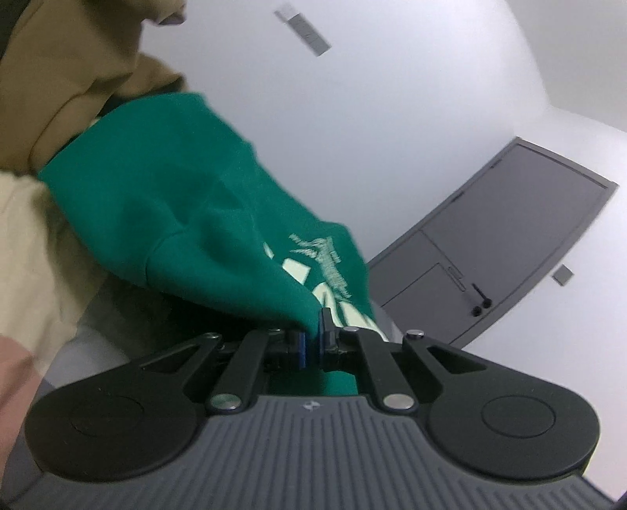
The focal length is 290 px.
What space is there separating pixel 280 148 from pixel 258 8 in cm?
81.8

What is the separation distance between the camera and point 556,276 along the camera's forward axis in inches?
42.20

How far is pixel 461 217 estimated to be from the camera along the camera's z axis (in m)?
1.747

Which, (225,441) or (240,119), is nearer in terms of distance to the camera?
(225,441)

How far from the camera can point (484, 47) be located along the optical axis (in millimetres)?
1329

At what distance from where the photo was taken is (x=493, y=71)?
1.425 meters

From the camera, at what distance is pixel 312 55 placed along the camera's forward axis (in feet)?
4.299

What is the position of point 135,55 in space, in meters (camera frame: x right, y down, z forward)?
(-0.234, -0.252, 0.262)

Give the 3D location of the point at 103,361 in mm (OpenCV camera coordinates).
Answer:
(-151, 79, 158)

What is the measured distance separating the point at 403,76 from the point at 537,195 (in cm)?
106.6

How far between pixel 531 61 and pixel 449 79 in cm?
85.0

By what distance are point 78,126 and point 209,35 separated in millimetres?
1408

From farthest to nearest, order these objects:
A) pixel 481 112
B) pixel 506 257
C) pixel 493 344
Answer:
pixel 481 112 → pixel 506 257 → pixel 493 344

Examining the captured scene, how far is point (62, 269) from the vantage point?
0.161 meters

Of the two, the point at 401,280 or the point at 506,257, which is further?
the point at 401,280

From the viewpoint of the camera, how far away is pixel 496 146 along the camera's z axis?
5.709 ft

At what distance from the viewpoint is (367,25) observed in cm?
124.5
